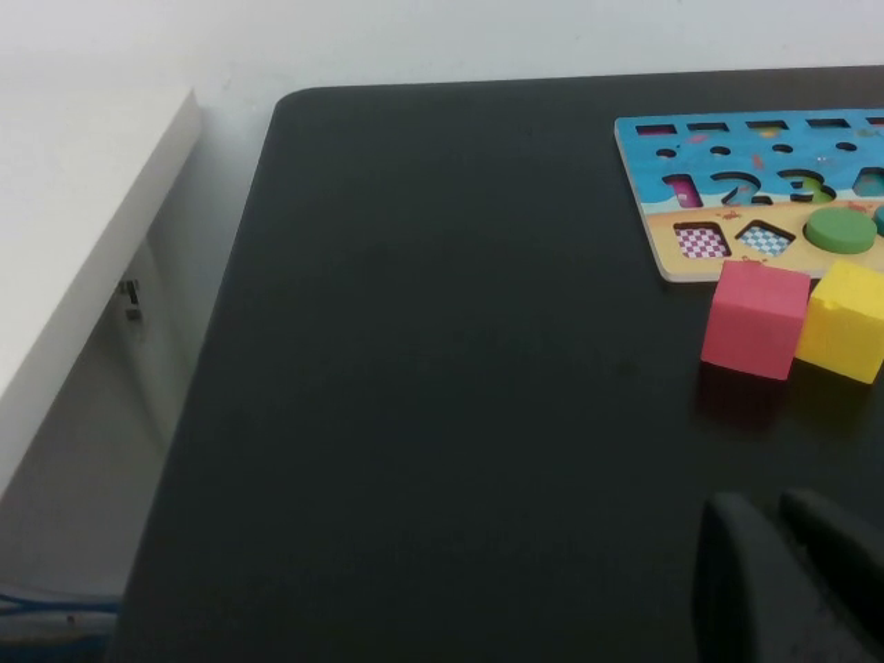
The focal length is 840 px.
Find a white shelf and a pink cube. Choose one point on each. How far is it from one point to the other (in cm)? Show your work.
White shelf: at (71, 235), depth ≈ 47.8 cm
Pink cube: at (753, 318), depth ≈ 38.3 cm
Offset across the image ≈ 35.4 cm
Depth offset = 47.8 − 38.3 = 9.5 cm
Distance = √(offset across the image² + depth offset²) = √(35.4² + 9.5²) = 36.7 cm
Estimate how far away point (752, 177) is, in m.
0.539
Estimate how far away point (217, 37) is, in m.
0.634
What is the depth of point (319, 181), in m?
0.547
